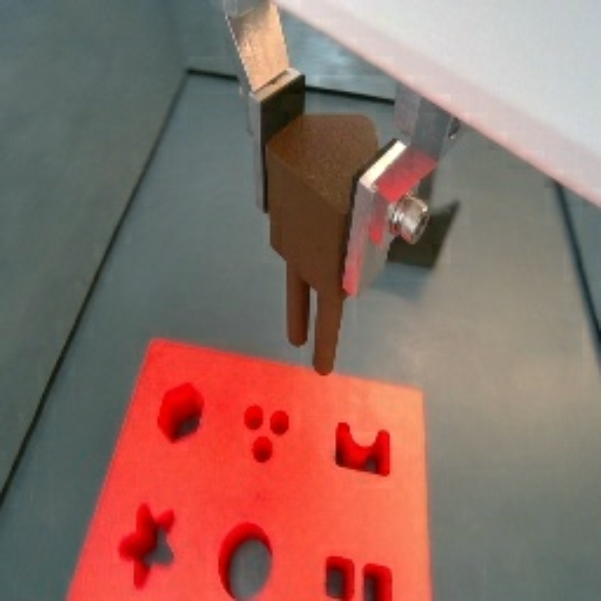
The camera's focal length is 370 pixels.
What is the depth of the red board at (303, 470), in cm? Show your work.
Physical size: about 22.9 cm
Opposite edges: (111, 470), (423, 470)
Apparent size = 423 - 111 = 312 px
Depth = focal length * physical size / apparent size = 370 * 22.9 / 312 = 27.2 cm
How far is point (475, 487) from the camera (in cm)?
31.5
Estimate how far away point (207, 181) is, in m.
0.469
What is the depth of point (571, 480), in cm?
31.9
